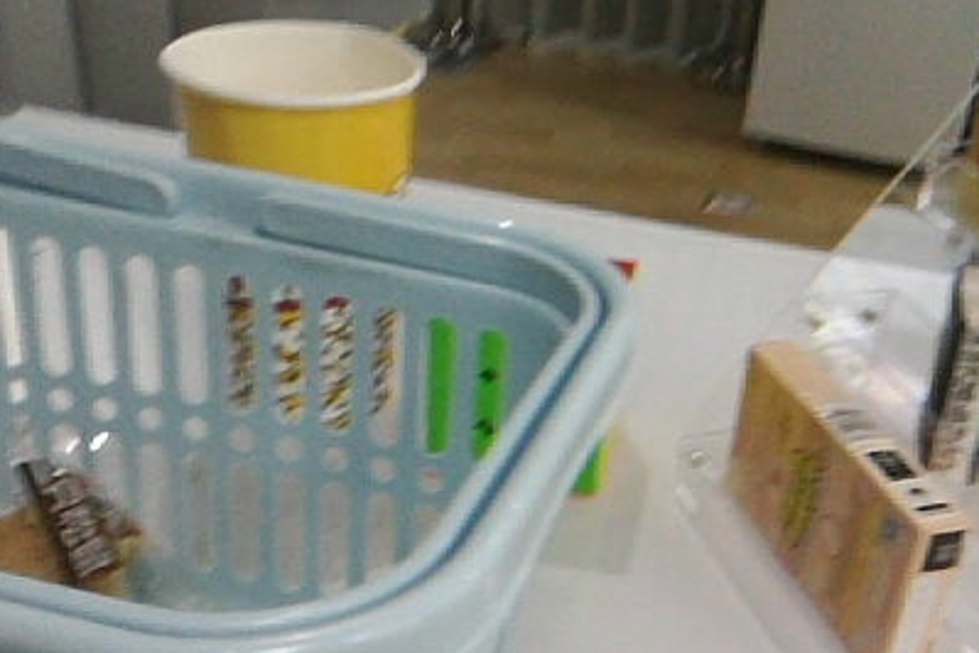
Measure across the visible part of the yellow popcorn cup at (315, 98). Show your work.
True size ~ 11.0 cm
Opposite edges: (164, 74), (414, 115)
Size in the image = sqrt((414 - 164)**2 + (115 - 74)**2) = 253 px
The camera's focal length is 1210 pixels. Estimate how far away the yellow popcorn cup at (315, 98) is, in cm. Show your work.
Depth = focal length * true size / size in the image = 1210 * 11.0 / 253 = 52.6 cm
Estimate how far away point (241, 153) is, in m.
0.542
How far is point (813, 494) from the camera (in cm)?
52.7
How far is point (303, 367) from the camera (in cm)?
43.5
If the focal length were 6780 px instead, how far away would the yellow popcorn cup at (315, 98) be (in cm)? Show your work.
Depth = focal length * true size / size in the image = 6780 * 11.0 / 253 = 294.8 cm
